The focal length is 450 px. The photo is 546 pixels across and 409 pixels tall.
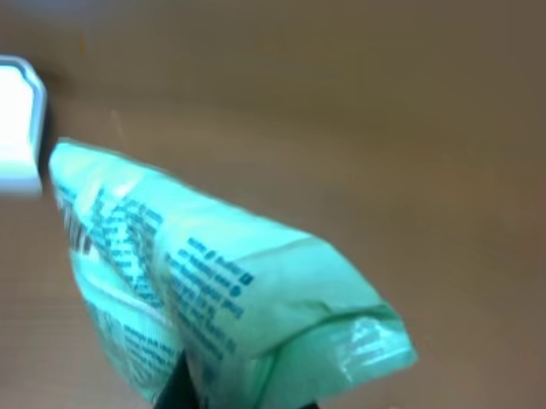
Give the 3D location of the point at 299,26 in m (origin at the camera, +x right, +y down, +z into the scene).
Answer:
(0.028, -0.193, 0.487)

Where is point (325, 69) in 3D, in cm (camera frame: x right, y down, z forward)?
(6.2, -16.3, 54.2)

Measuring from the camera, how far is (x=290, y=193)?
56.4 centimetres

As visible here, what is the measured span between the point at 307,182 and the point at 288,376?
0.511 m

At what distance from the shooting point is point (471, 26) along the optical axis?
18.49 inches

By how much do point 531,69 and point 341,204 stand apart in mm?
264

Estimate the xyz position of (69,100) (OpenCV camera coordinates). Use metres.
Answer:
(-0.270, -0.138, 0.575)

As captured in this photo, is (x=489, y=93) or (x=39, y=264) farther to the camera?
(x=489, y=93)

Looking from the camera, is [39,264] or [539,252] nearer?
[39,264]

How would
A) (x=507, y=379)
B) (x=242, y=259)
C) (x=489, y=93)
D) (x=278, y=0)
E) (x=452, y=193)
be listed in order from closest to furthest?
(x=242, y=259) < (x=278, y=0) < (x=507, y=379) < (x=489, y=93) < (x=452, y=193)

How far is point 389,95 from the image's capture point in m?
0.574

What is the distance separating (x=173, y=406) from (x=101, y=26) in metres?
0.536

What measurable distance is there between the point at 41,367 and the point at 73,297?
76mm

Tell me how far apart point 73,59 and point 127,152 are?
14.3cm

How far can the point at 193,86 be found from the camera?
0.587 metres

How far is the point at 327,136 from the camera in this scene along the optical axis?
0.607 m

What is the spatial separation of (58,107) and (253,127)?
0.846 ft

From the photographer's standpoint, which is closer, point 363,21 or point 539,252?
point 363,21

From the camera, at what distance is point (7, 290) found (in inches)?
18.36

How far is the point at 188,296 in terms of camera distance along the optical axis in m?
0.079

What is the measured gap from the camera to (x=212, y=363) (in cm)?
7.1

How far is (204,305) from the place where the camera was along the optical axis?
0.247 feet

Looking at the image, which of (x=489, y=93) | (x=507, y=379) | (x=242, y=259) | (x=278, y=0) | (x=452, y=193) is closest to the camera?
(x=242, y=259)
